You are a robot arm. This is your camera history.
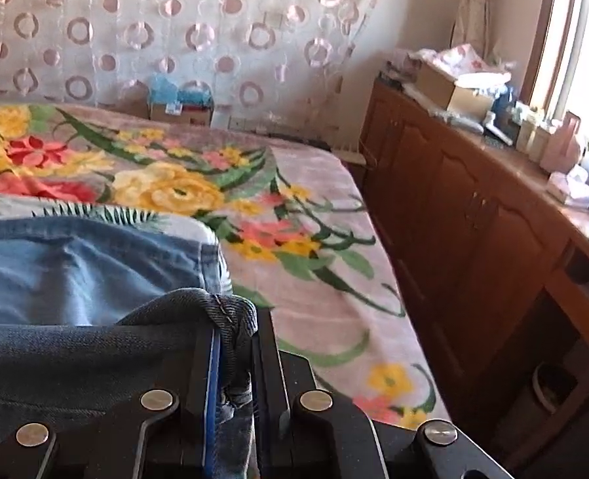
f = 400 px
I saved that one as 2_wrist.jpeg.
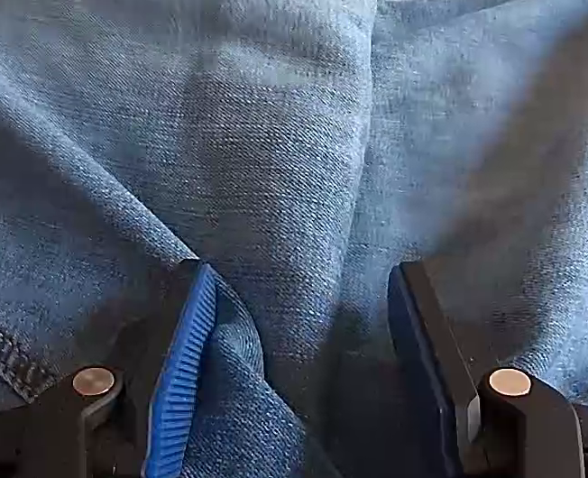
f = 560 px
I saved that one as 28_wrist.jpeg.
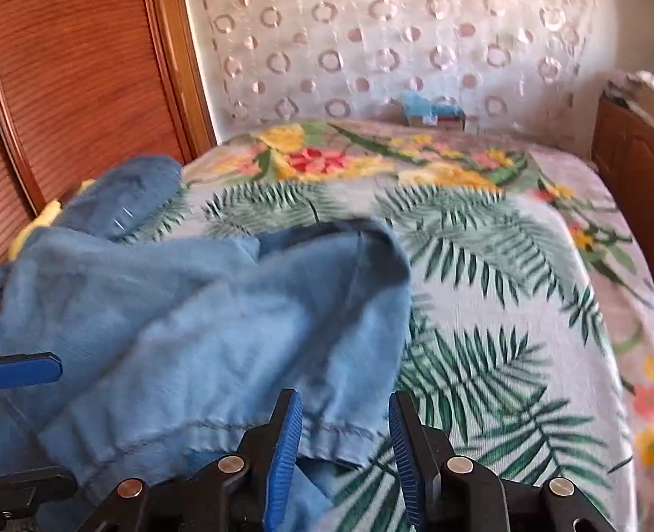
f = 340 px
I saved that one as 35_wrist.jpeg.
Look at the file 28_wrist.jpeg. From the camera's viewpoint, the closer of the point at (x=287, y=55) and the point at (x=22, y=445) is the point at (x=22, y=445).
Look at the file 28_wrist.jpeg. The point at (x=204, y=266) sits 0.11 metres from the camera.
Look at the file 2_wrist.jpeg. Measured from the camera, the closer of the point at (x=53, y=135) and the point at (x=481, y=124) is the point at (x=53, y=135).
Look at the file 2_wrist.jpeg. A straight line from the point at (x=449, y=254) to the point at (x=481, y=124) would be 0.54 metres long.
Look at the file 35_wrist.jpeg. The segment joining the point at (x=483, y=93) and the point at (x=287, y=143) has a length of 1.16 metres.
